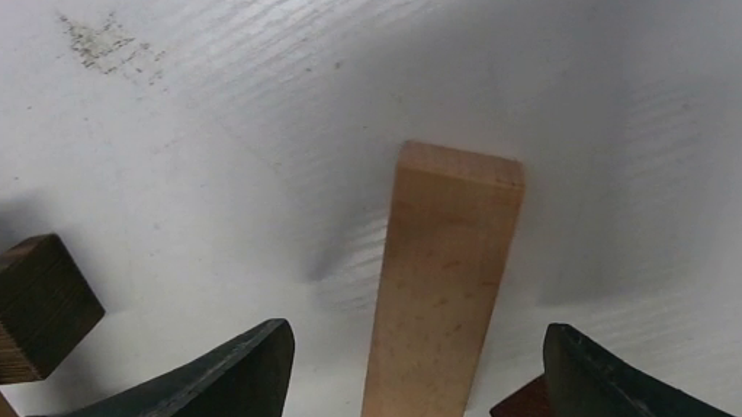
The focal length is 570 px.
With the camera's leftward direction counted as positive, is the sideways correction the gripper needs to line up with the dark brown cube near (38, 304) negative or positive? Positive
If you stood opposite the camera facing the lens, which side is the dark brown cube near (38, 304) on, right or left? Right
